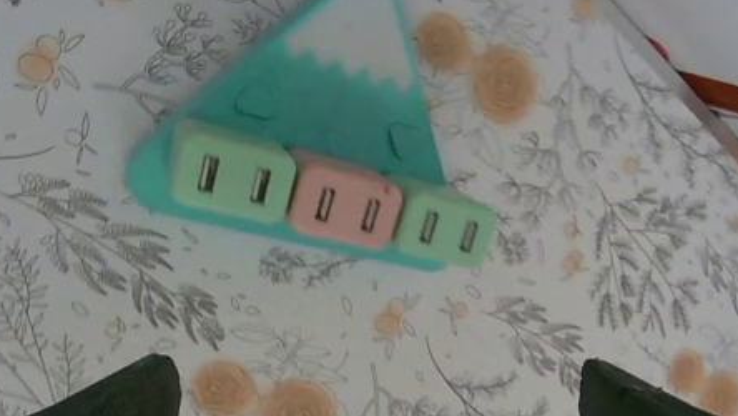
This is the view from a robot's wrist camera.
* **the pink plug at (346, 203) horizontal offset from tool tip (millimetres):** left 11
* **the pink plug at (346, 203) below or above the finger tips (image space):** above
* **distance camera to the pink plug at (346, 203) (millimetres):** 238
